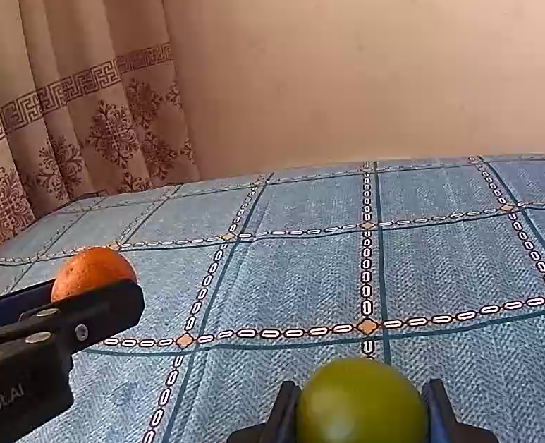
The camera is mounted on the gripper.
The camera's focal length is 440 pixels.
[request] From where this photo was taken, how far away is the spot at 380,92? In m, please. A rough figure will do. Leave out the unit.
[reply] 1.07
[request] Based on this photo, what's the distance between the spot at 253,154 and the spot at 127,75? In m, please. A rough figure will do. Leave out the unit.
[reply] 0.43
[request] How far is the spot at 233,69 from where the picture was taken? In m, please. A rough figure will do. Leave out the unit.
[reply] 1.13
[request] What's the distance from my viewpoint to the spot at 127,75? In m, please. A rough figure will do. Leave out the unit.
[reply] 1.06
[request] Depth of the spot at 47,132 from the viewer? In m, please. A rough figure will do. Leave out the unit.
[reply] 0.70
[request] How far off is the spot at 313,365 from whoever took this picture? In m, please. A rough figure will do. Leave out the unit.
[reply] 0.25
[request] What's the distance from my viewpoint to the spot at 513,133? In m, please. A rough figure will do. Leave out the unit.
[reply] 1.02
